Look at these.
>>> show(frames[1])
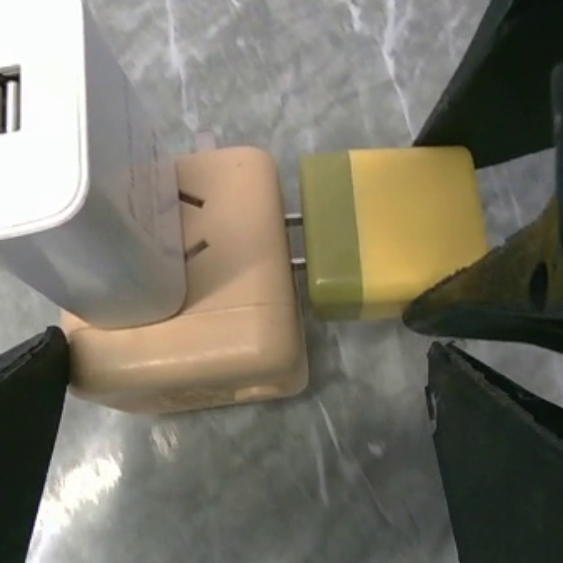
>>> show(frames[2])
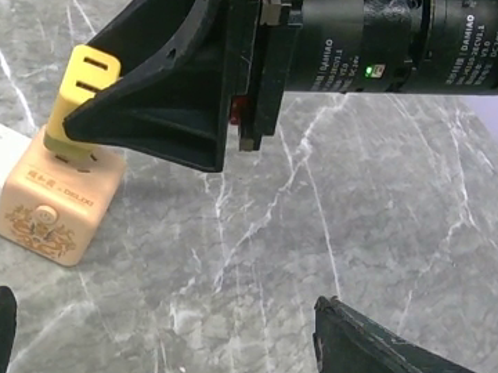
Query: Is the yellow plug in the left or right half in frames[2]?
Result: left
